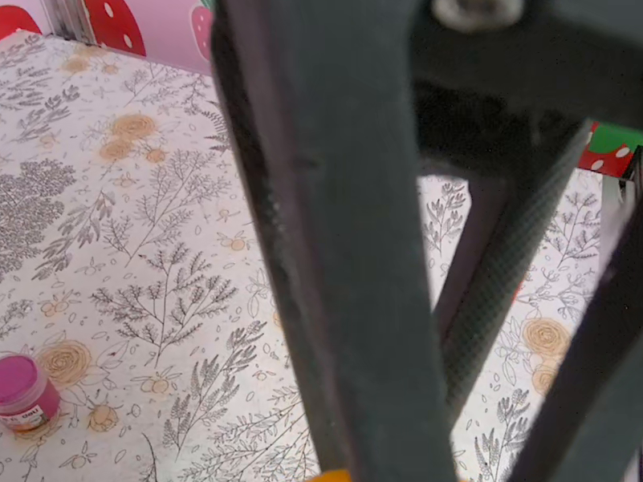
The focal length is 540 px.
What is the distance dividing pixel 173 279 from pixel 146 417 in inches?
4.54

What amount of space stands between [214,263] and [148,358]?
9.3 cm

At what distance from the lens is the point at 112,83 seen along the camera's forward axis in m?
0.653

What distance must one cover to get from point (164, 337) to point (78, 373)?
2.26 inches

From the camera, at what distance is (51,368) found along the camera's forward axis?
0.392m

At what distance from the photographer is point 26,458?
345 mm

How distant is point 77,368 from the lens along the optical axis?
0.391 m

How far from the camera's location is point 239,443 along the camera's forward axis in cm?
34.2

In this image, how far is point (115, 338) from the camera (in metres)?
0.407

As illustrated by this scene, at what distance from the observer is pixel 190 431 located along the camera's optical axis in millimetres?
350

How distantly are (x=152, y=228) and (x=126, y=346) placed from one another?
0.117m

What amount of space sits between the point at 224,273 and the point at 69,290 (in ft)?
0.366

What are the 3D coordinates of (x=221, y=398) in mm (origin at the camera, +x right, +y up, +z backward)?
(-65, -101, -366)

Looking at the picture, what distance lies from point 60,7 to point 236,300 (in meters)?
0.504

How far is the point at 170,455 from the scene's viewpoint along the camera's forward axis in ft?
1.113

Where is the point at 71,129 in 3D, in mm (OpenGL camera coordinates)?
(-235, 96, -592)

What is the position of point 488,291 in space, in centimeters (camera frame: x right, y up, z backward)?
(2.8, -0.8, -8.8)

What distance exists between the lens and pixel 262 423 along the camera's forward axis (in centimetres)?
35.1
